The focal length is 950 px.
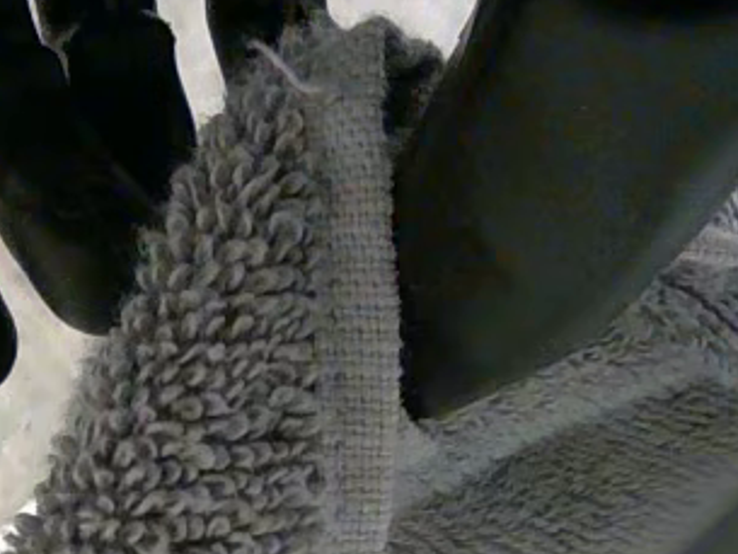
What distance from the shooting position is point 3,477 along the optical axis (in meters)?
0.59

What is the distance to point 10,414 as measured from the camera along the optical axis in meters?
0.60

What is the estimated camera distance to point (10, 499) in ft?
1.95

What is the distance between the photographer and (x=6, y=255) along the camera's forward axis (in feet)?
1.97
